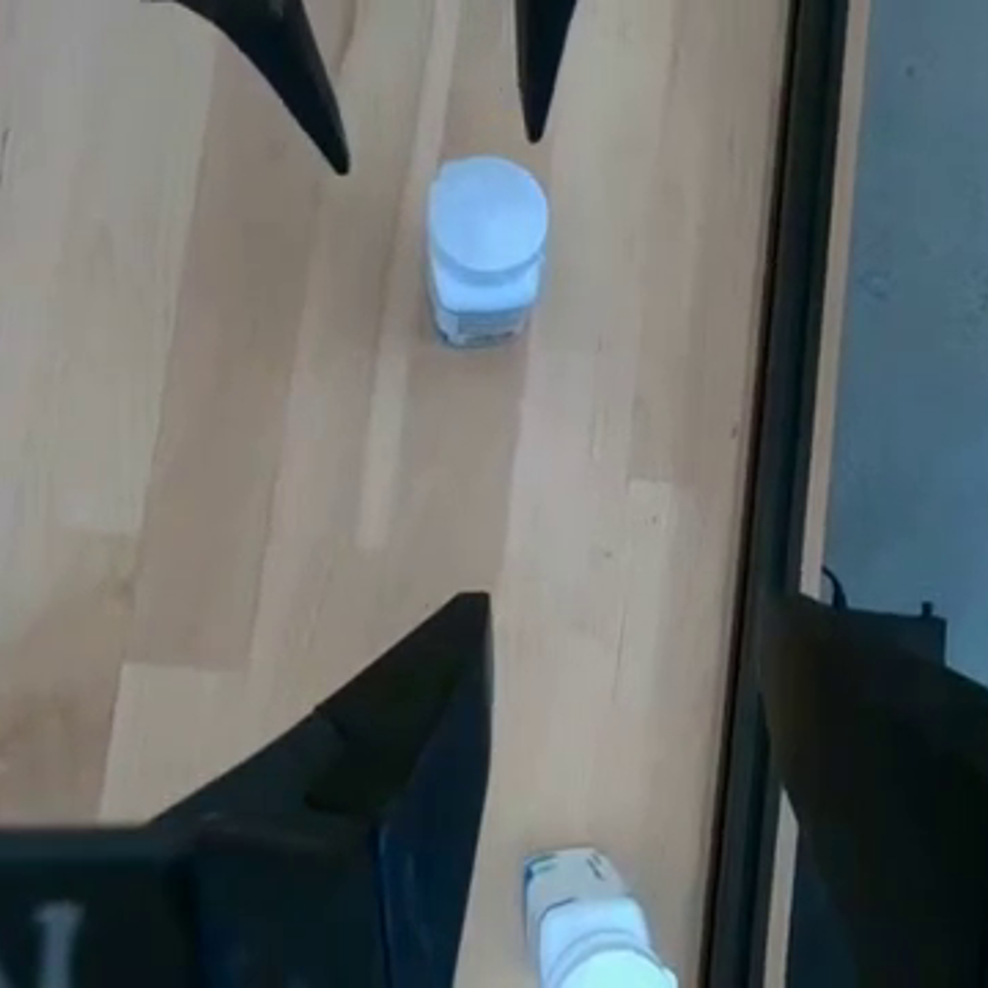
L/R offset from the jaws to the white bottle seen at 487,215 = left: 3 cm
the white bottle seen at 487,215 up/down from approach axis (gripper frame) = up: 4 cm
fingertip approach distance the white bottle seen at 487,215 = 21 cm
